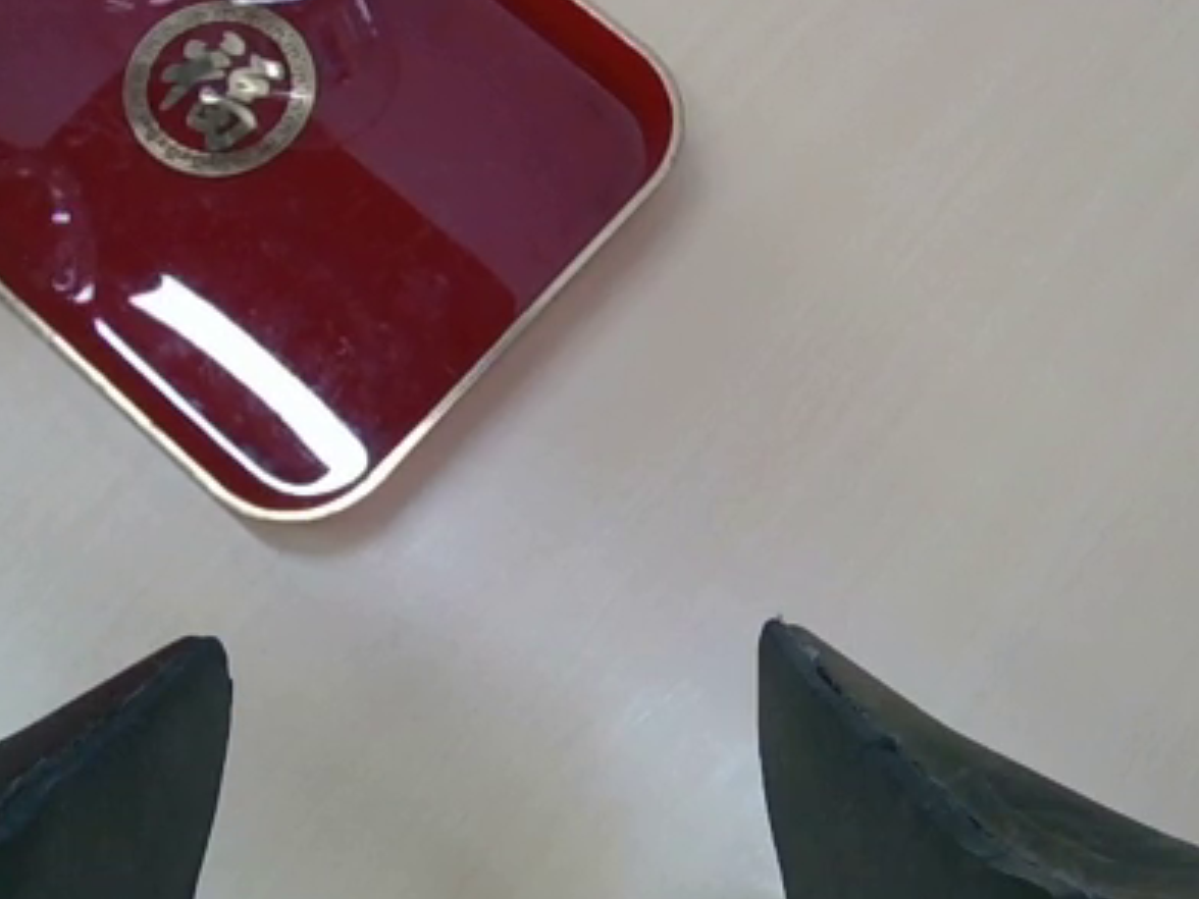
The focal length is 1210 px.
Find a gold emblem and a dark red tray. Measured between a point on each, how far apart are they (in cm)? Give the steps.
Gold emblem: pixel (224, 74), depth ≈ 34.7 cm
Dark red tray: pixel (292, 313), depth ≈ 33.3 cm
Offset in the image plane ≈ 7.5 cm
Depth offset = 34.7 - 33.3 = 1.4 cm
Straight-line distance = √(offset in the image plane² + depth offset²) = √(7.5² + 1.4²) = 7.6 cm
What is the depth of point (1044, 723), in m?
0.313
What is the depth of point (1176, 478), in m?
0.326
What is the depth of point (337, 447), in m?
0.325
